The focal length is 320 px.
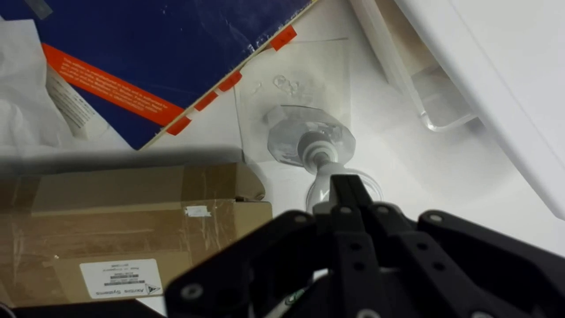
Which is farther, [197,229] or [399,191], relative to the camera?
[399,191]

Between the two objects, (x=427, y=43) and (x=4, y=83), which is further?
(x=4, y=83)

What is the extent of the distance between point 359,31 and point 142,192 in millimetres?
274

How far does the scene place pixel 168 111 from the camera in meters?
0.304

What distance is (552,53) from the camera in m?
0.237

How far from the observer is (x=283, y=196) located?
1.275ft

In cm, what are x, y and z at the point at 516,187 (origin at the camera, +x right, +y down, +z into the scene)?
(28.9, 3.4, 40.5)

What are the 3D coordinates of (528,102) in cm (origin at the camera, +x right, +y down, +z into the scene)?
(18.5, -4.4, 24.6)

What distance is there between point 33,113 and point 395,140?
380 mm

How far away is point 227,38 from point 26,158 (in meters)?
0.257

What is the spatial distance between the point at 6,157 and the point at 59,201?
3.87 inches

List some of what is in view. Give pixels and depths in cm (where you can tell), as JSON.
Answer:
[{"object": "clear sanitizer bottle", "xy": [287, 141]}, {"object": "thin square sheet", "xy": [309, 58], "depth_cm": 34.3}, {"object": "clear plastic bin", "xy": [389, 54]}, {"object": "taped cardboard box", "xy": [128, 225], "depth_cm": 31.8}, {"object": "white lid", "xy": [521, 71], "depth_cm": 23.9}, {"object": "Artificial Intelligence textbook", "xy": [167, 40], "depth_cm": 28.7}]

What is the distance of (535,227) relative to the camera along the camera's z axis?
0.427 metres

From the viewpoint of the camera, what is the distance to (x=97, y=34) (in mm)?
282

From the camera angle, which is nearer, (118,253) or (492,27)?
(492,27)

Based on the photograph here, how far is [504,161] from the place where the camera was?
392mm

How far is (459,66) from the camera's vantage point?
236mm

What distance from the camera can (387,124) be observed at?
371 millimetres
